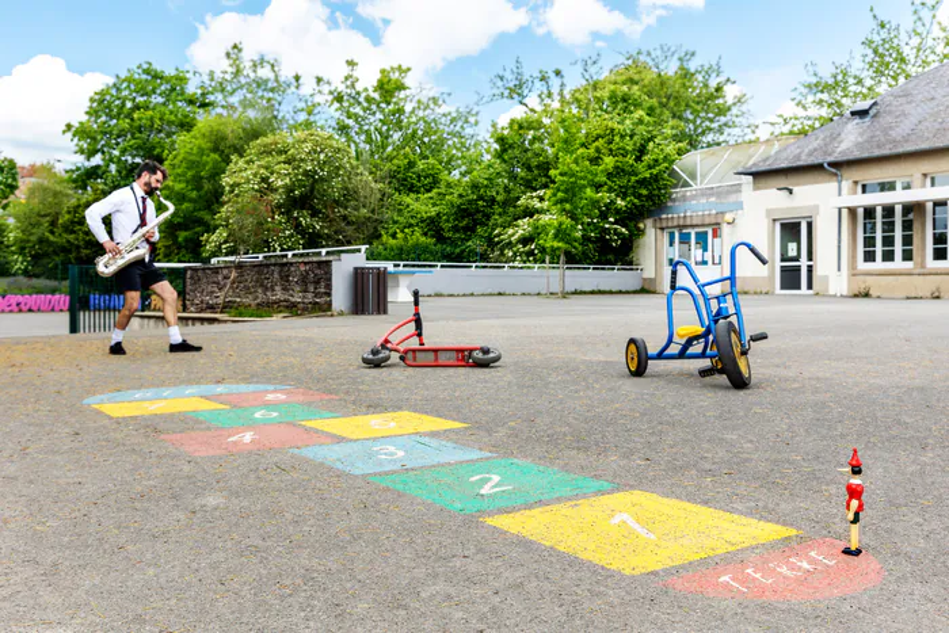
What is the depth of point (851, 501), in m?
3.12
